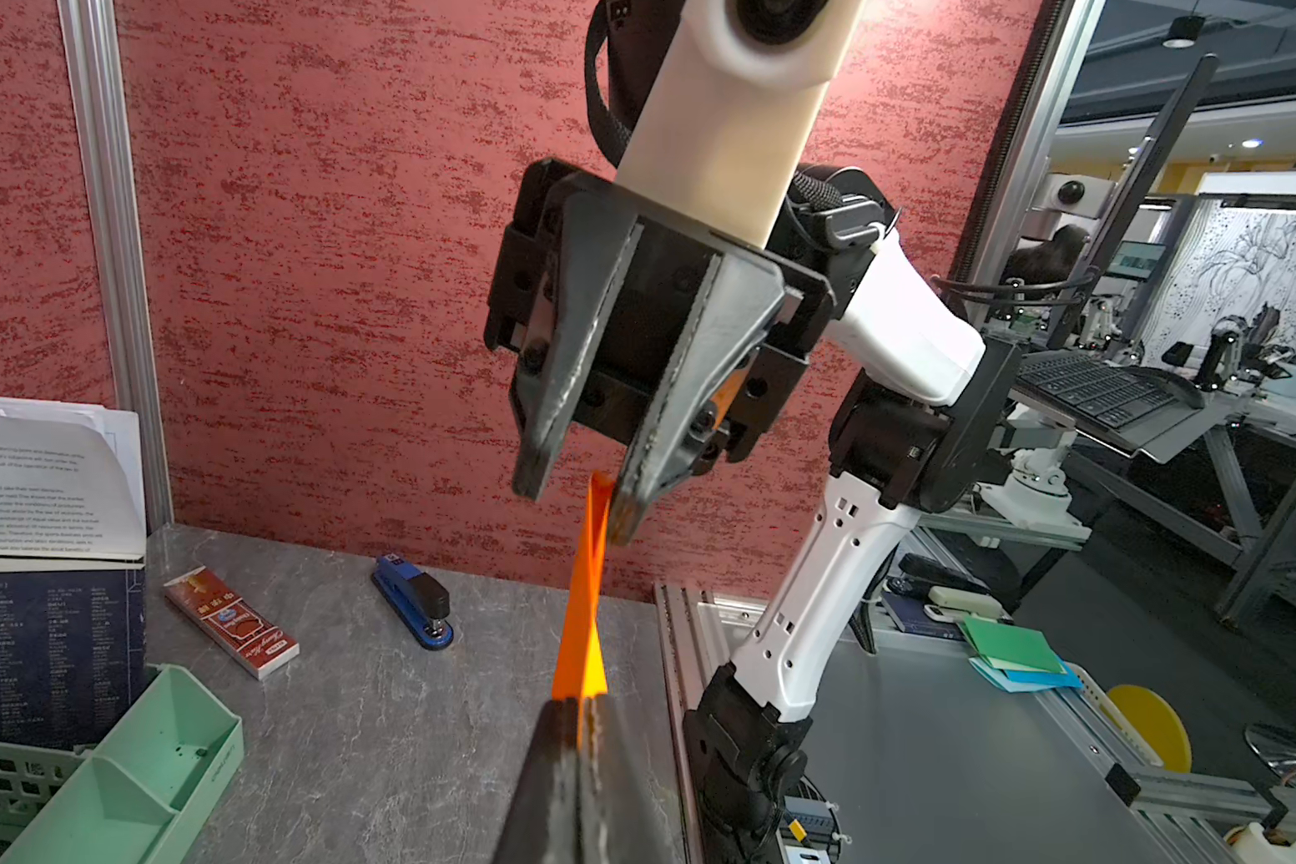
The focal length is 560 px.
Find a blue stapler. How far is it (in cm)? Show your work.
Position in the image: (416, 602)
Edge pixels: (385, 555), (451, 642)
Span in the image = √((451 − 385)² + (642 − 555)²) = 109 px
Physical span ≈ 14.0 cm
Distance from the camera = focal length × physical span / span in the image = 560 × 14.0 / 109 = 71.9 cm
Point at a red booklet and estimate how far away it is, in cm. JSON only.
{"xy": [232, 621], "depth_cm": 64.6}
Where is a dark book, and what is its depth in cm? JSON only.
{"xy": [40, 644], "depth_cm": 44.5}
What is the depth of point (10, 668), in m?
0.442
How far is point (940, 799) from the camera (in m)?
0.594
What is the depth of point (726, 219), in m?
0.163
